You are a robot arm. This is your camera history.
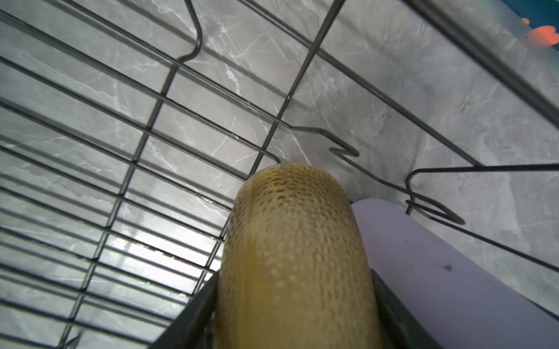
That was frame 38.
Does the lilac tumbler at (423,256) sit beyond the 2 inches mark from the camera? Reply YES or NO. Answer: YES
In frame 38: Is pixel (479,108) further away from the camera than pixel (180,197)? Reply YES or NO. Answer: YES
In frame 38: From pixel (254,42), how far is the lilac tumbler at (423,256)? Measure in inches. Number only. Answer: 7.3
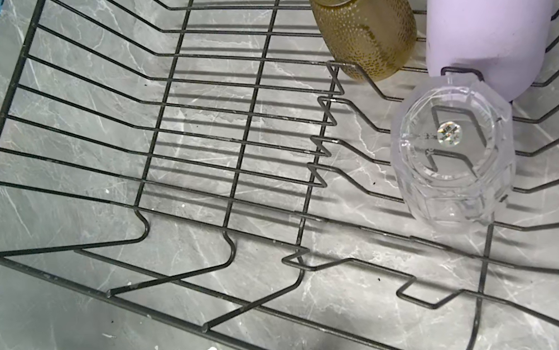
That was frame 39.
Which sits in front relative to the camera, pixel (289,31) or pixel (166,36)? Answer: pixel (289,31)
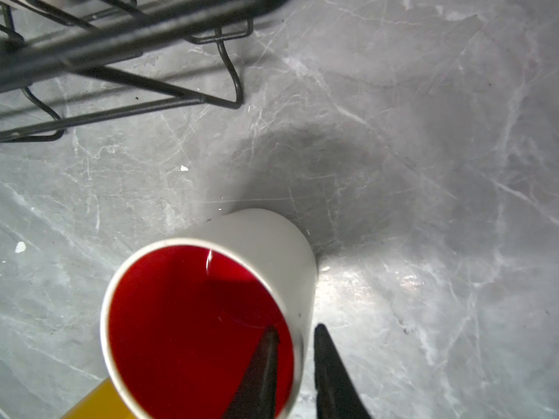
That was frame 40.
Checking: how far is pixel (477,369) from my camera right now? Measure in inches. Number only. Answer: 5.7
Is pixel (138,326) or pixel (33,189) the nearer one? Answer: pixel (138,326)
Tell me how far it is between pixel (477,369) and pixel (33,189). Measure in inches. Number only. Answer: 14.1
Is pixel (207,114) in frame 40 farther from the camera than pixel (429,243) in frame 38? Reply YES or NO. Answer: YES
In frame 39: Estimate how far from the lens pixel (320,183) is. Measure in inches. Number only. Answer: 13.4
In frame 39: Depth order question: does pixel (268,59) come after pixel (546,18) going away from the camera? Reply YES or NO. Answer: YES
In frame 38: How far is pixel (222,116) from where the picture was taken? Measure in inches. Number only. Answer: 6.5
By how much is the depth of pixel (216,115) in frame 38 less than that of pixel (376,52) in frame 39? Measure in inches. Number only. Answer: 4.1
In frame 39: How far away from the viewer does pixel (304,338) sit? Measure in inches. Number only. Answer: 12.6
